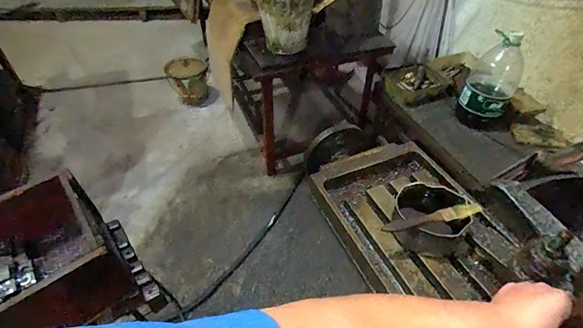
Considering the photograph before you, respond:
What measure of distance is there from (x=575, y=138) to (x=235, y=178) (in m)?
1.51

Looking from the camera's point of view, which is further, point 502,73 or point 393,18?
point 393,18

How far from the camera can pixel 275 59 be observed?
1.50m

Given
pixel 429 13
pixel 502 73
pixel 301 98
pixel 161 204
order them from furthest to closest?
pixel 301 98 → pixel 429 13 → pixel 161 204 → pixel 502 73

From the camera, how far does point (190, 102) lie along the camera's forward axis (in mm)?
2302

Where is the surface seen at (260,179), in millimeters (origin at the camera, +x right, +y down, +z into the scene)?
(-160, 79, 1817)

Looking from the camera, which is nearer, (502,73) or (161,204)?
(502,73)

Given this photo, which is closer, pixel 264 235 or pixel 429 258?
pixel 429 258

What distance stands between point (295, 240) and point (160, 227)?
25.55 inches

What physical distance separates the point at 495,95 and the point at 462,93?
4.49 inches

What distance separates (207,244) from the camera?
1661 mm

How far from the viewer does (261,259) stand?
1.61m

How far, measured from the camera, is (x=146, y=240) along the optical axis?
5.348 feet

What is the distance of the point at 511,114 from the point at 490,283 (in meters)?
1.10

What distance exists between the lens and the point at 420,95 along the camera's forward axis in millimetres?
1585

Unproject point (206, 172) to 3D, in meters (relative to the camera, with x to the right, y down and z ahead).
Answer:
(-0.440, 0.043, 1.819)

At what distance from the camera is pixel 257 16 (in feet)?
5.53

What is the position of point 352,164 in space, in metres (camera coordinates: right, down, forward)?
(0.117, 0.002, 0.672)

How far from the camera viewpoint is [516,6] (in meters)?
1.63

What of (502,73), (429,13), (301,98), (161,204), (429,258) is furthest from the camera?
(301,98)

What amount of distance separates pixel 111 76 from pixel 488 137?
2.21m

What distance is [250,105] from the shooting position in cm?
212.6

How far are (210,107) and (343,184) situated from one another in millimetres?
1694
